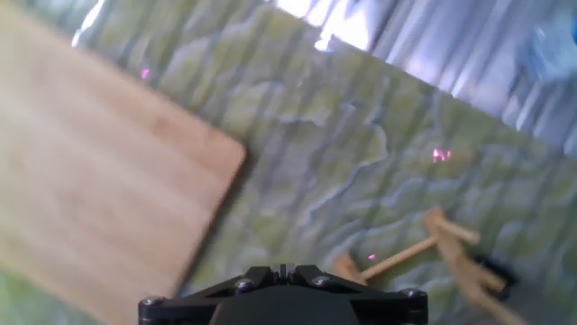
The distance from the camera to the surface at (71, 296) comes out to 44 centimeters.
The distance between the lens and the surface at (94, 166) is 44 centimeters.
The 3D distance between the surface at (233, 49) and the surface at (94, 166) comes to 20 centimeters.
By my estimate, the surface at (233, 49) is 45 centimeters from the camera.
